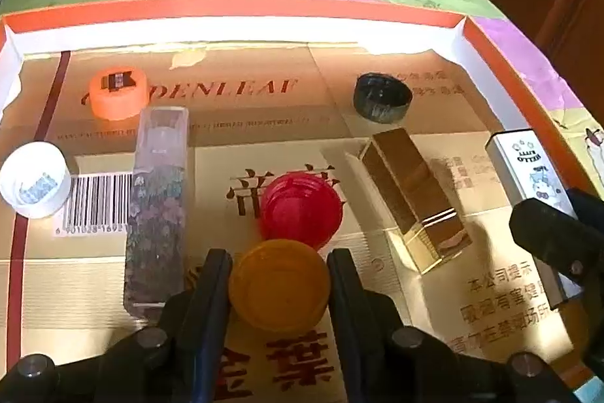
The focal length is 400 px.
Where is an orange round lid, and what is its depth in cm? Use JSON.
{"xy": [280, 282], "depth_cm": 11.3}
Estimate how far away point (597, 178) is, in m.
0.21
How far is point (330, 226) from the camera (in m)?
0.15
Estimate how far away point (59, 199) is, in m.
0.14
